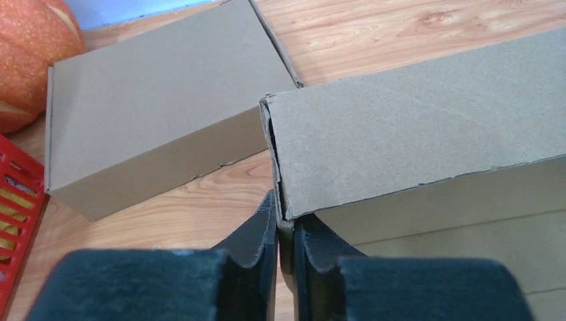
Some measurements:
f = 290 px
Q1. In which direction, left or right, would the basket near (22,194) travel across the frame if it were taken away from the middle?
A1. left

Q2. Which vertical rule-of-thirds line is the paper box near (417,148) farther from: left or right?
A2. left

